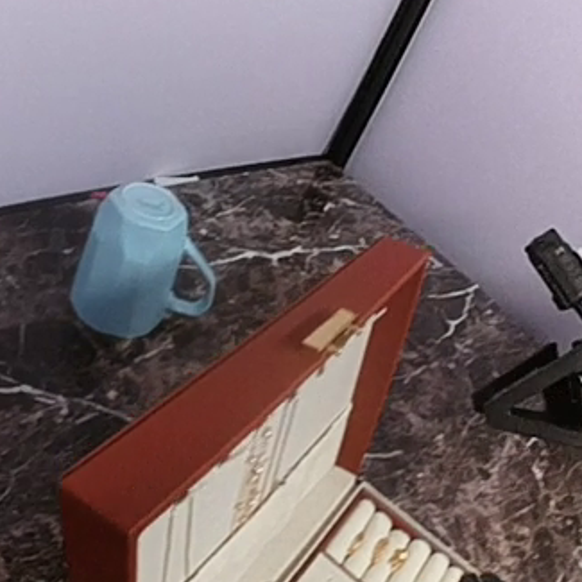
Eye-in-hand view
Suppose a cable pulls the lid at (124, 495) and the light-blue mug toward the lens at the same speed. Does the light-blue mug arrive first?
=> no
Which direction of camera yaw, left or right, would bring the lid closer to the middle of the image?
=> left
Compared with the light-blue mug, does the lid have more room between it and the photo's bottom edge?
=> no
